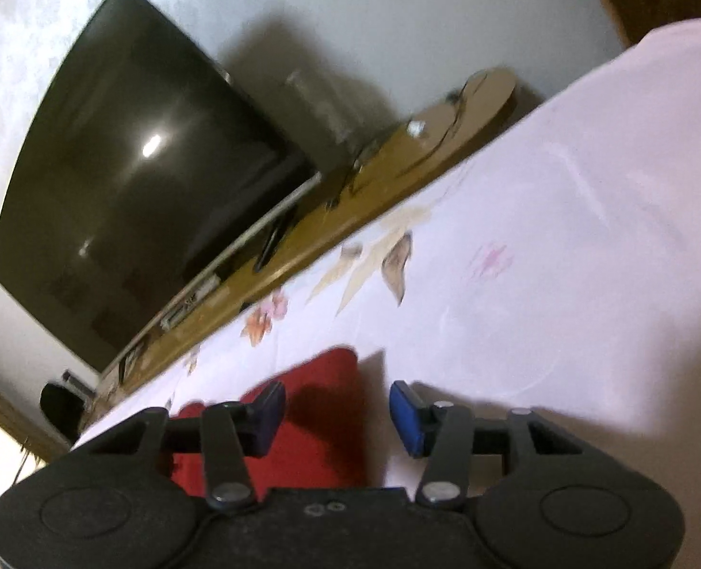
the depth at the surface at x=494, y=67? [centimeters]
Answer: Roughly 78.1 cm.
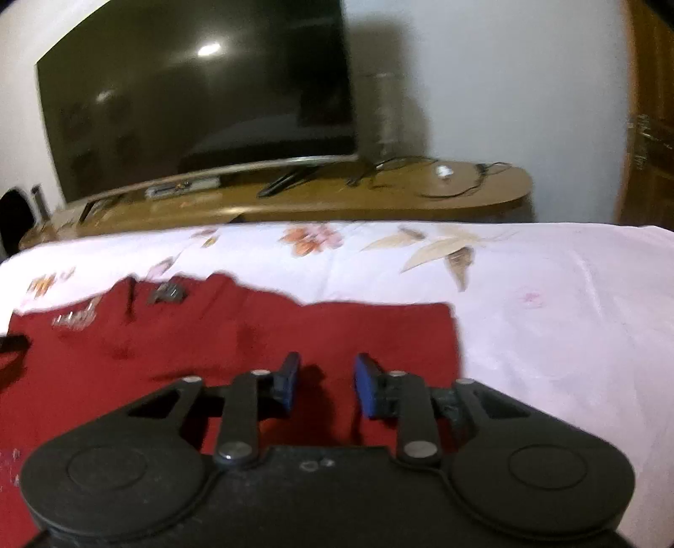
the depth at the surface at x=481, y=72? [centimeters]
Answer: Roughly 71.4 cm.
